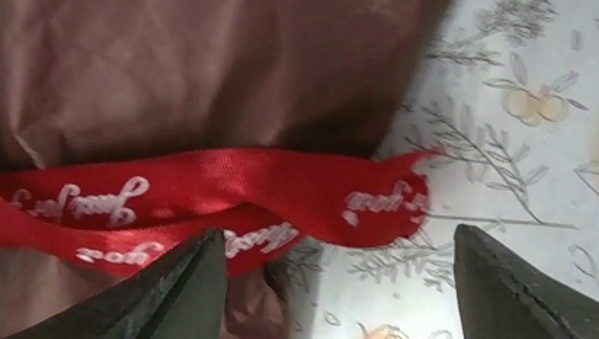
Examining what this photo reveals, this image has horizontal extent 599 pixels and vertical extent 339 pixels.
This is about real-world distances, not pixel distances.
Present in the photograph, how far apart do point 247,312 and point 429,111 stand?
0.088 metres

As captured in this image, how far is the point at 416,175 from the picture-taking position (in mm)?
202

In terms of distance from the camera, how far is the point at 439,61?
20.4 centimetres

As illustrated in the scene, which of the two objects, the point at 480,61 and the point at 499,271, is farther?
the point at 480,61

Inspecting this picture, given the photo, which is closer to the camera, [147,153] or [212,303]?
[212,303]

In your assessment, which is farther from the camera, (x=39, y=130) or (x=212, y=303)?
(x=39, y=130)

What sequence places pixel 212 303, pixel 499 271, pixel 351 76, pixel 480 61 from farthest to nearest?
pixel 480 61
pixel 351 76
pixel 212 303
pixel 499 271

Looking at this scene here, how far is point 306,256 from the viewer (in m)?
0.231

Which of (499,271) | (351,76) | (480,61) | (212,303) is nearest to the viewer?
(499,271)

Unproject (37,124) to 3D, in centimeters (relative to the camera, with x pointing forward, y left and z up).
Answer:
(18.8, 7.6, 1.3)

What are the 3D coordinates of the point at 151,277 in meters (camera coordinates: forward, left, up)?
(0.110, 0.025, -0.018)

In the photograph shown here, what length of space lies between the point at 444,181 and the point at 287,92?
0.066 metres

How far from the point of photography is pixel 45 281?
0.702ft

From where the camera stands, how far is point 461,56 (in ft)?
0.661

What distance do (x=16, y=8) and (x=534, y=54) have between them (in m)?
0.152

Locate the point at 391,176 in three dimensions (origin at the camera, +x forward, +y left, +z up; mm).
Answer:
(189, -28, -2)

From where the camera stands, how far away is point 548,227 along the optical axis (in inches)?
7.74

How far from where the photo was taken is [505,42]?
196 mm

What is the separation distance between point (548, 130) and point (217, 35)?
106 millimetres

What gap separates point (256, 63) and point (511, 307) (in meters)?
0.105

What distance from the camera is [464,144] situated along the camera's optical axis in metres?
0.204

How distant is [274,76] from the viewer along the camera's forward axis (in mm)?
176
